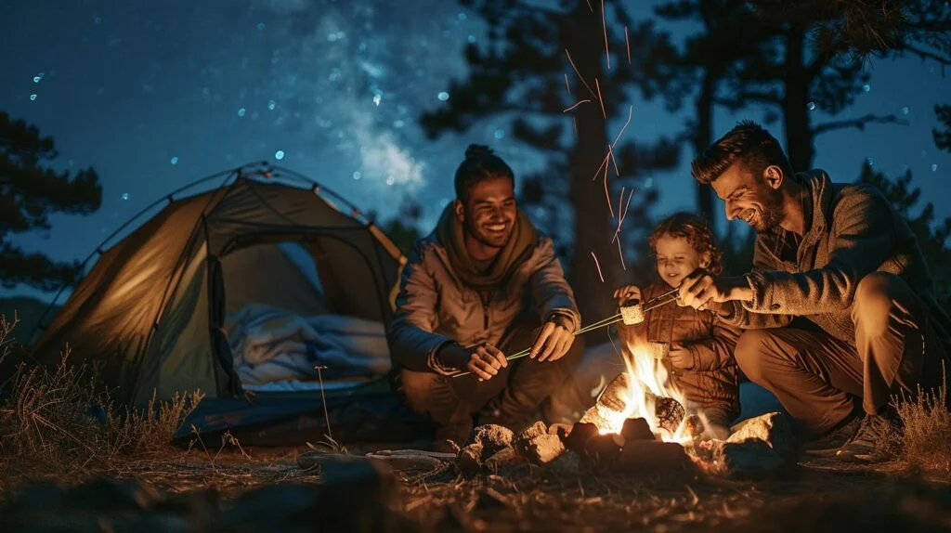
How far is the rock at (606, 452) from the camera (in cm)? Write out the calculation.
Opposite edges: (584, 449), (622, 449)
Real size: about 13.8 cm
Size in the image = 622 - 584 = 38 px
Focal length: about 840 px
Distance from the camera = focal length * real size / size in the image = 840 * 13.8 / 38 = 305.1 cm
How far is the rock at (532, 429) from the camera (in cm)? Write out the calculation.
Opposite edges: (517, 438), (546, 425)
Real size: about 12.6 cm
Size in the image = sqrt((546 - 517)^2 + (438 - 425)^2) = 32 px
Distance from the camera = focal length * real size / size in the image = 840 * 12.6 / 32 = 330.8 cm
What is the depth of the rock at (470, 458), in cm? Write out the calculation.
Opposite edges: (471, 441), (471, 476)
Real size: about 13.5 cm
Size in the image = 476 - 441 = 35 px
Distance from the camera = focal length * real size / size in the image = 840 * 13.5 / 35 = 324.0 cm
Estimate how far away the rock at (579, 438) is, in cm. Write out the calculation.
Opposite edges: (590, 423), (571, 451)
Real size: about 12.9 cm
Size in the image = sqrt((590 - 571)^2 + (451 - 423)^2) = 34 px
Distance from the camera = focal length * real size / size in the image = 840 * 12.9 / 34 = 318.7 cm
